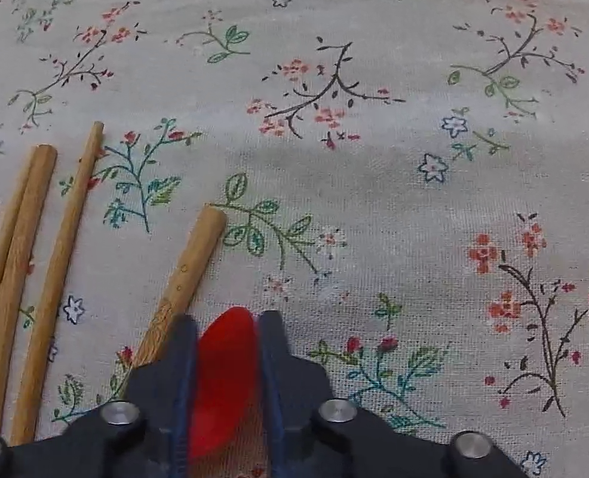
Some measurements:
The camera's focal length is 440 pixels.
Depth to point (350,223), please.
0.133 m.

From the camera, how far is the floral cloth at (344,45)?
Its depth is about 0.159 m.

